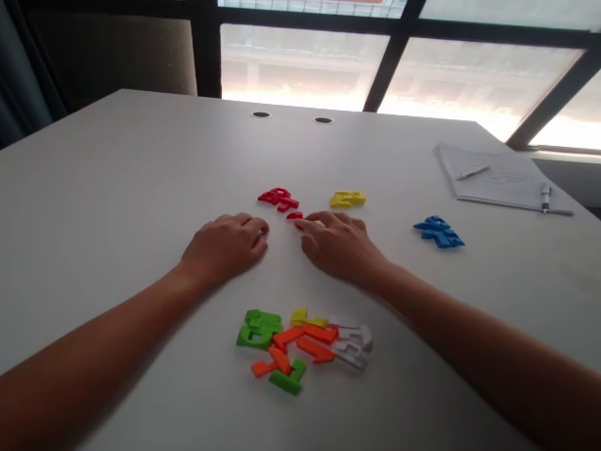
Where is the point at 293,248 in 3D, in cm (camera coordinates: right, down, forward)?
(-1.3, 4.6, 46.9)

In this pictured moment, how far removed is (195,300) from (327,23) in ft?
5.087

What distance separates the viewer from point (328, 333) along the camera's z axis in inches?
13.97

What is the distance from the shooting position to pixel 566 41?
1.410 metres

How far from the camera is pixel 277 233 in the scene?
0.492 metres

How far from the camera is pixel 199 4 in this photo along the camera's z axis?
1.125m

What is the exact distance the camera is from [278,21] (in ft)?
4.013

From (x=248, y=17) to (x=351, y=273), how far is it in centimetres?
145.9

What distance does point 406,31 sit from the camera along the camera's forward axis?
1.227 meters

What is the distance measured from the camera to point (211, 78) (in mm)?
1378

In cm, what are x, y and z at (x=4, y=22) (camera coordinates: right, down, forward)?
(-116.5, -106.5, 101.5)

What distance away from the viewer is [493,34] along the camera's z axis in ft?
4.341

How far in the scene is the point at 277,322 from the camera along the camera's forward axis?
35.7cm

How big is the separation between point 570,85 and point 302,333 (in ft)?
6.574

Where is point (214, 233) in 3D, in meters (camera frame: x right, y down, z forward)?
(-0.117, 0.015, 0.400)

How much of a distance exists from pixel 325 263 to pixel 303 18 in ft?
4.718

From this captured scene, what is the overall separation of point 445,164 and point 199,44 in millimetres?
1273
